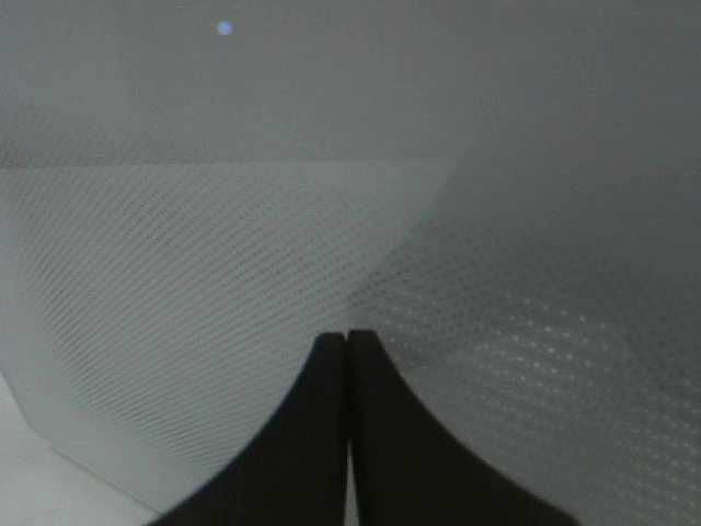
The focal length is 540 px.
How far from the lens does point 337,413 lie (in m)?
0.087

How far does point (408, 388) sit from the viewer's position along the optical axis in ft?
0.304

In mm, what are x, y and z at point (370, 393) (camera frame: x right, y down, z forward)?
(4, 26, 90)

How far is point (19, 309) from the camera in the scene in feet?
0.770

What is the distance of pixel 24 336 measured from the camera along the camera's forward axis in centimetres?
24.3

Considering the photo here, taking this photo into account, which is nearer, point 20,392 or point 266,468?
point 266,468

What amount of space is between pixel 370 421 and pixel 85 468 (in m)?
0.267

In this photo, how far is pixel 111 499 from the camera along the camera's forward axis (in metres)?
0.280

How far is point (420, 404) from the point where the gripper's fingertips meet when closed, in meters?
0.035

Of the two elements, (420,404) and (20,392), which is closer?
(420,404)

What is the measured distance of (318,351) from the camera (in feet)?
0.345

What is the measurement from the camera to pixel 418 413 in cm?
8.5

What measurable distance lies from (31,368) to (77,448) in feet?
0.168

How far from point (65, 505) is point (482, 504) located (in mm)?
289

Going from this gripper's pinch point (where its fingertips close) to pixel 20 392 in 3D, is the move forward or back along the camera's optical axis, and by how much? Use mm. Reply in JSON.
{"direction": "forward", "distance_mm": 151}

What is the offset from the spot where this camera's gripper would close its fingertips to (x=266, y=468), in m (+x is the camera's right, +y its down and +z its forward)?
(-0.011, -0.002, -0.050)

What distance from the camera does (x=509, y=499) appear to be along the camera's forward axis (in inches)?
2.43

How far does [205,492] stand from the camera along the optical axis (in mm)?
66

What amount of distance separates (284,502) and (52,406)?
0.807 feet

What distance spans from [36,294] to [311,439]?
191 mm

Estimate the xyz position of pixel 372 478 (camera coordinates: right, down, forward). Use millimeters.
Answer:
(3, 30, 68)

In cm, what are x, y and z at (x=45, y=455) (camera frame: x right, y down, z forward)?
(-16.7, 11.9, 30.0)
